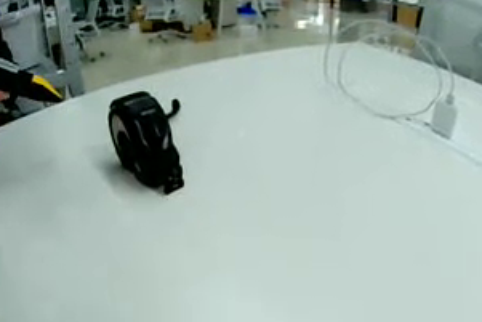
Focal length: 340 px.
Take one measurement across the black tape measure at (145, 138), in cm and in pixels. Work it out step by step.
True size ≈ 9.5 cm
Edge pixels: (143, 91), (147, 184)
Apparent size = √((147 − 143)² + (184 − 91)²) = 93 px
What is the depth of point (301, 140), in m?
0.41
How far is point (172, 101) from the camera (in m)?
0.51
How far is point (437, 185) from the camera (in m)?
0.33
